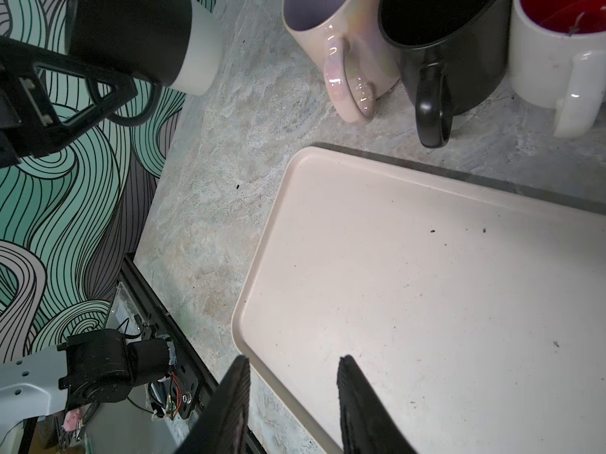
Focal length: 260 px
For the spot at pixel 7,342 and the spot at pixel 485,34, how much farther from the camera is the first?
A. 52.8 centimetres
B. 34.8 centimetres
B
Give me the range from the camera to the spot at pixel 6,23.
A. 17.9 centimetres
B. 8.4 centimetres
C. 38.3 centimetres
C
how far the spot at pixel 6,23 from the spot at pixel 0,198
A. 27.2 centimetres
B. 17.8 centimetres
A
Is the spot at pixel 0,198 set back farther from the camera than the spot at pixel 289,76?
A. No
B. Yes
B
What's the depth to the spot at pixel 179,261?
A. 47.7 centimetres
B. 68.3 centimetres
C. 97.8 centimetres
A
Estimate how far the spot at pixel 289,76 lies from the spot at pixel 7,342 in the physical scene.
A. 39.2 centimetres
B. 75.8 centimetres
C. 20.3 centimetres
B
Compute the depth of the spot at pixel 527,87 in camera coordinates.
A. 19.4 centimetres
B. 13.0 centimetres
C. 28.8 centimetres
A
